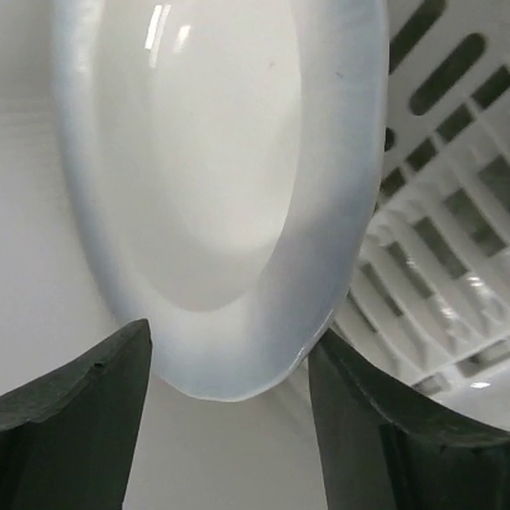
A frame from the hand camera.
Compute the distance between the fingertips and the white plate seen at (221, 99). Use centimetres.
9.9 centimeters

